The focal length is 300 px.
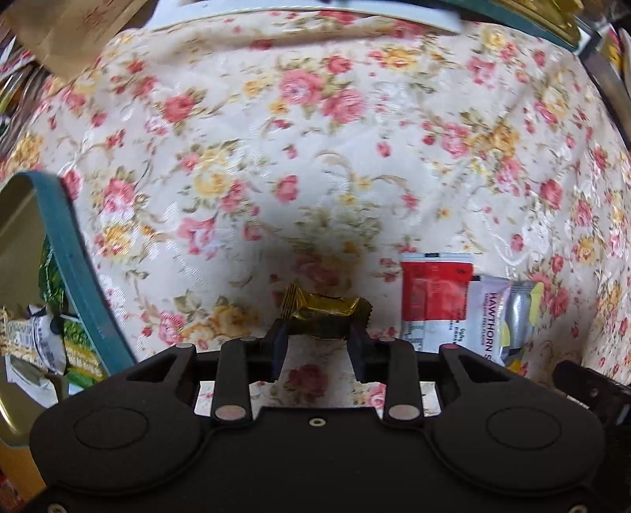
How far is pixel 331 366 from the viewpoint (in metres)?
0.18

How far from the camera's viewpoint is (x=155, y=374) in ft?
0.26

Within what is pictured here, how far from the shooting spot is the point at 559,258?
0.597 ft

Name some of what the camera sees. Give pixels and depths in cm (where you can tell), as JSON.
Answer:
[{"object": "gold foil candy", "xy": [323, 313], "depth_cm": 15.0}, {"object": "teal-rimmed gold tin", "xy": [75, 276], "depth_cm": 14.5}, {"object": "brown paper bag", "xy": [71, 31]}, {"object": "pale Hawthorn packet", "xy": [487, 320], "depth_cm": 17.0}, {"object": "red packet", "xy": [434, 292], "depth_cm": 17.5}, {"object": "silver-yellow packet", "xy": [520, 320], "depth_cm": 17.8}]

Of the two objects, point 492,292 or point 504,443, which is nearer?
point 504,443

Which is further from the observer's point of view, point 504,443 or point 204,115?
point 204,115

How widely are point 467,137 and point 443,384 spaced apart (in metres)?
0.16

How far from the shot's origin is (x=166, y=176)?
167 millimetres

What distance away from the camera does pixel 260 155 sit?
168 mm

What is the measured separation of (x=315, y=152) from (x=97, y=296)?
17.7 cm

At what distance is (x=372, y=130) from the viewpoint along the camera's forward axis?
6.68 inches

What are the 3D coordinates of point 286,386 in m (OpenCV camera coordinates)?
(-0.021, 0.084, 0.180)

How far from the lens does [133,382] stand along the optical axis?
63 millimetres

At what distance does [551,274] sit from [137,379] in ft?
0.88

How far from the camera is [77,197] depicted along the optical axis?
0.16 metres

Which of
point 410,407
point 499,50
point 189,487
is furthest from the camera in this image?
point 499,50

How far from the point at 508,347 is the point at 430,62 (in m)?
0.21

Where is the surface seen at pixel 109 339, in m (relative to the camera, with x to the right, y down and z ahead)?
(-0.140, 0.055, 0.155)
